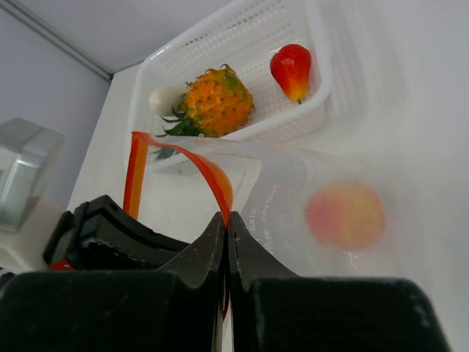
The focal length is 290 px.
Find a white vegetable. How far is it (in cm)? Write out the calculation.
Pixel: (165, 98)
Endpoints: (149, 100), (180, 100)
Size in pixels = 180 − 149 = 31 px
Physical size ≈ 5.0 cm
Distance = focal length × physical size / size in pixels = 290 × 5.0 / 31 = 46.8 cm
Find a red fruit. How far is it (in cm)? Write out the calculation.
Pixel: (290, 65)
Endpoints: (287, 97), (292, 44)
Size in pixels = √((292 − 287)² + (97 − 44)²) = 53 px
Physical size ≈ 7.6 cm
Distance = focal length × physical size / size in pixels = 290 × 7.6 / 53 = 41.6 cm
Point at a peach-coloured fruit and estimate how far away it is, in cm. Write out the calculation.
Pixel: (346, 218)
Endpoints: (306, 221), (383, 210)
Size in pixels = √((383 − 306)² + (221 − 210)²) = 78 px
Physical size ≈ 9.1 cm
Distance = focal length × physical size / size in pixels = 290 × 9.1 / 78 = 33.8 cm
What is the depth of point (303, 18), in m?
0.452
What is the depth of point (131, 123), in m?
0.505
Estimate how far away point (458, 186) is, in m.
0.303
